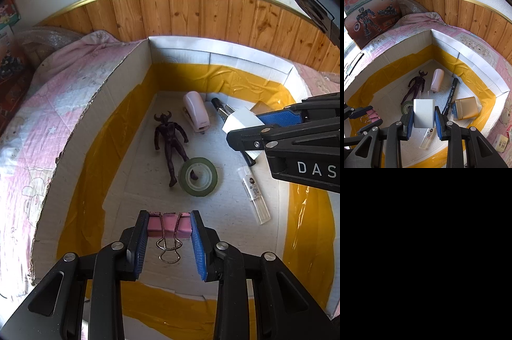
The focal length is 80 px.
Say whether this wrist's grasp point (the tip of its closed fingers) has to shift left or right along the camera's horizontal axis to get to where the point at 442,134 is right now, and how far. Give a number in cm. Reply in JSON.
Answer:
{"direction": "right", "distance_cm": 2.2}

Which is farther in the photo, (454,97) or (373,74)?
(454,97)

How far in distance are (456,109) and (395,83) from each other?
18.1 centimetres

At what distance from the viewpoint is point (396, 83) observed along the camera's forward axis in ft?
0.750

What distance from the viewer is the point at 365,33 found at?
1.095 feet

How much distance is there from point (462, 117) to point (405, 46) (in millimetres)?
202

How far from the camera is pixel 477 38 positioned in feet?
1.082

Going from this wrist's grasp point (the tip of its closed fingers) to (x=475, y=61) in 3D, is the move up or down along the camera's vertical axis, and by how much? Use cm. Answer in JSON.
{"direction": "up", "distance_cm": 7.9}

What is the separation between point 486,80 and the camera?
127mm

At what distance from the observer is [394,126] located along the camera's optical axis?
6.8 centimetres

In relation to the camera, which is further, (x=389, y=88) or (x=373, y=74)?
(x=389, y=88)

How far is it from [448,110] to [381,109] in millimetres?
200

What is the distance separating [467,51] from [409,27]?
45.2 cm

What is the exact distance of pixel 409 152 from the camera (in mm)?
154

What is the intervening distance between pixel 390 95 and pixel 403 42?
160 millimetres

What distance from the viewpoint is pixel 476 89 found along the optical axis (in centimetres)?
16.9

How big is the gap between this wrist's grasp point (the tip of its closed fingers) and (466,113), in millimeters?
100

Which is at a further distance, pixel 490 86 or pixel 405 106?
pixel 405 106

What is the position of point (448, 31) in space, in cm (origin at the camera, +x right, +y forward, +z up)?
(11.8, 35.7, 28.5)

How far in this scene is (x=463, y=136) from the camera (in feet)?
0.208

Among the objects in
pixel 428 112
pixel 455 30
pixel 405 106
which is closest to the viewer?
pixel 428 112

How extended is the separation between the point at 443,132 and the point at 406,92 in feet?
0.619

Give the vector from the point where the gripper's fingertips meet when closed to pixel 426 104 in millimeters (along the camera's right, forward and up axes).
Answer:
(5, -21, 9)

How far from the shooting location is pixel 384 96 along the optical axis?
0.728 ft

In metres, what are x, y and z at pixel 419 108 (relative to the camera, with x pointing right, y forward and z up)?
(-0.012, 0.106, -0.034)

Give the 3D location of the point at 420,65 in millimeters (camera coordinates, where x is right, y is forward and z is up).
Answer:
(-23, 245, 59)

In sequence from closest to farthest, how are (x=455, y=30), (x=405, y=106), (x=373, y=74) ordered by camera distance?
(x=373, y=74) → (x=405, y=106) → (x=455, y=30)
